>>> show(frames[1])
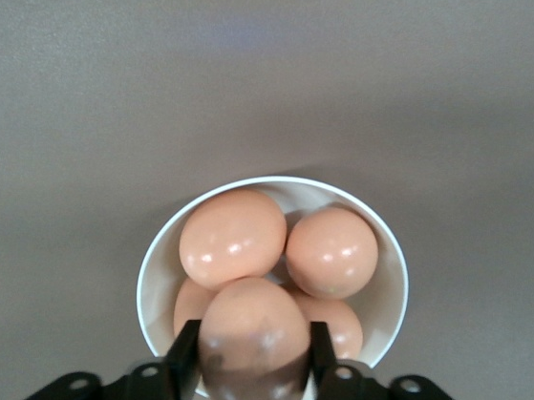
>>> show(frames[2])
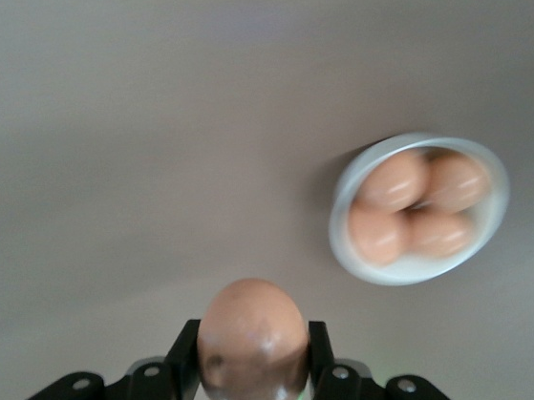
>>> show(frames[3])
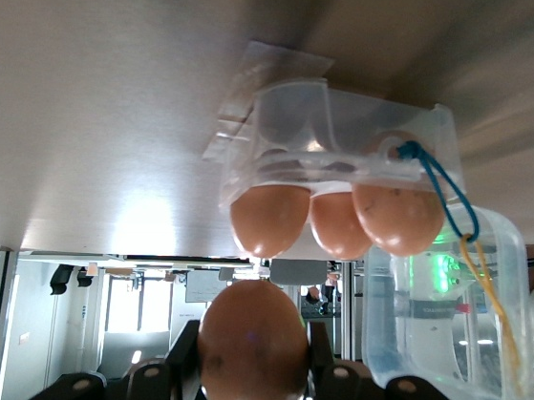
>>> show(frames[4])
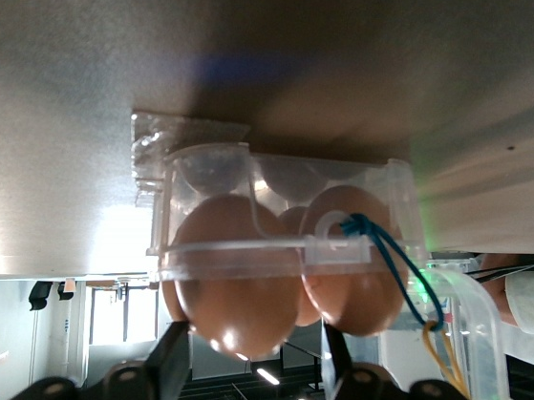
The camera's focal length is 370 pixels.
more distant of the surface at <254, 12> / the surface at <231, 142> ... the surface at <231, 142>
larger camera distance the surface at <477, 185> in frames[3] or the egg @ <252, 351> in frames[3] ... the surface at <477, 185> in frames[3]
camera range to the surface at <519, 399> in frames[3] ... 142 mm
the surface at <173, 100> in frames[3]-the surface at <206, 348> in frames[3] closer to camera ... the surface at <206, 348> in frames[3]
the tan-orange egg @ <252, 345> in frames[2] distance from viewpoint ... 132 mm
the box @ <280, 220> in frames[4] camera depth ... 114 mm
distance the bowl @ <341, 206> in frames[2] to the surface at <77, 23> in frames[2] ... 218 mm
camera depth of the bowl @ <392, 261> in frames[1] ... 173 mm
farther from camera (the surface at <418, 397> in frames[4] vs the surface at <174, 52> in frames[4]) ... the surface at <418, 397> in frames[4]
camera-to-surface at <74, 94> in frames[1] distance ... 174 mm
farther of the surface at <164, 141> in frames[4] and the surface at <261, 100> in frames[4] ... the surface at <164, 141> in frames[4]
